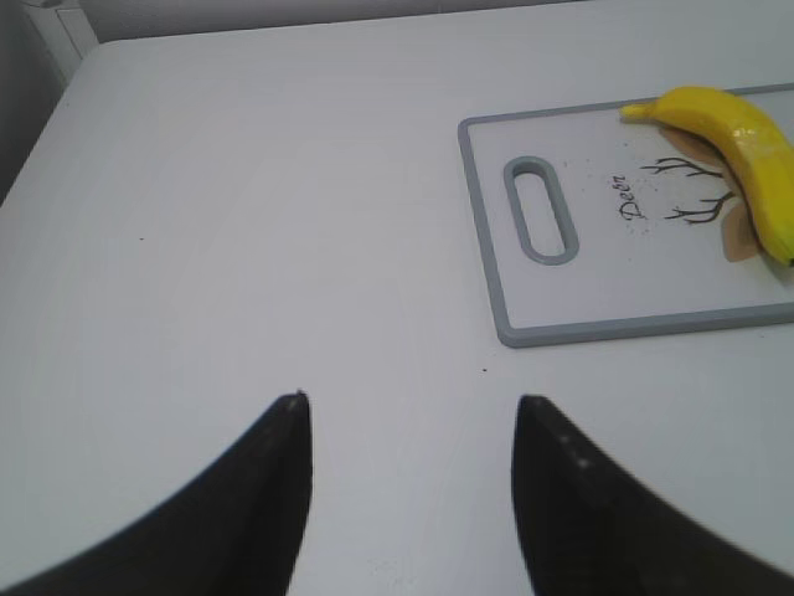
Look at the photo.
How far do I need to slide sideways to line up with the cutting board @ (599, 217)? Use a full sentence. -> The side-to-side move that centers the gripper on the cutting board is 14.1 centimeters right.
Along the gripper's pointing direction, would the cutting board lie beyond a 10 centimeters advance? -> Yes.
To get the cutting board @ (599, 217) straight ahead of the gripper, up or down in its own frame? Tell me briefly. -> Move the gripper down.
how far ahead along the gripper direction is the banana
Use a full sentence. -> Ignoring sideways offset, the banana is ahead of the fingertips along the tool axis by 33.2 centimeters.
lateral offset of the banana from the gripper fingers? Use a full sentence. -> The TCP must translate sideways to align with the banana, by 24.6 centimeters right.
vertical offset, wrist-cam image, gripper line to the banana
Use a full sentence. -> Seen from the wrist camera, the banana sits off the gripper axis vertically, at 0.4 centimeters up.
